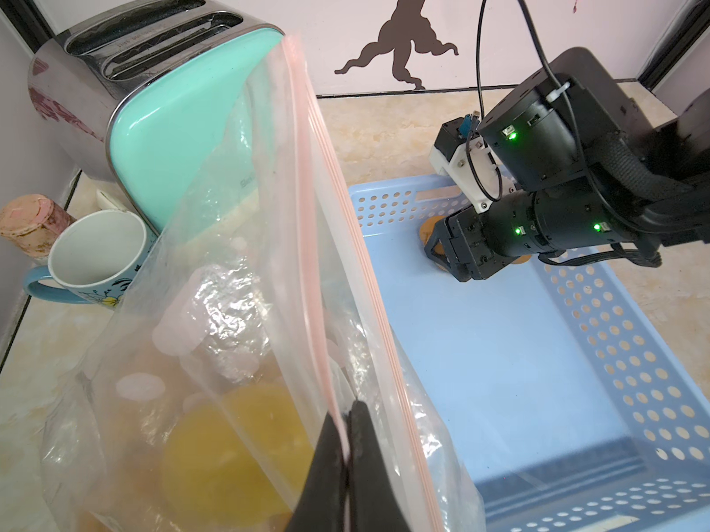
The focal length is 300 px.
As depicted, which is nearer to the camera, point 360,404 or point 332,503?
point 332,503

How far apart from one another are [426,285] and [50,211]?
39.9 cm

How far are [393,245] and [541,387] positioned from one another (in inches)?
8.78

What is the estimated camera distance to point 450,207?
16.12 inches

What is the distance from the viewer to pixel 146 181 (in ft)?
0.872

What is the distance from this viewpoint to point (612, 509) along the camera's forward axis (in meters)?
0.256

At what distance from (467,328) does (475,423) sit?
0.094 m

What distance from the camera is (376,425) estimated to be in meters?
0.096

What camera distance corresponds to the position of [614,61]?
2.287 feet

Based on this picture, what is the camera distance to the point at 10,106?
0.381 metres

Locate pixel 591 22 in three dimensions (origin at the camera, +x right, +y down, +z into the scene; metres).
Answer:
(0.485, -0.471, 0.615)

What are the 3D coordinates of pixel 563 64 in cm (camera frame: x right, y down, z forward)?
(12.3, -11.2, 17.7)

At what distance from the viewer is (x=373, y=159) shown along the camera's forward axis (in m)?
0.490

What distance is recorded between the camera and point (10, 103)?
1.249 ft

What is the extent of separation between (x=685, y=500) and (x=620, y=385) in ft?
0.328

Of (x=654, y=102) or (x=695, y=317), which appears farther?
(x=654, y=102)

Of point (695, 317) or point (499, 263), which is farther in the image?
point (695, 317)

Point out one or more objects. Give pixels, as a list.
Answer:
- zipper bag [236,300]
- bagged potatoes [227,452]
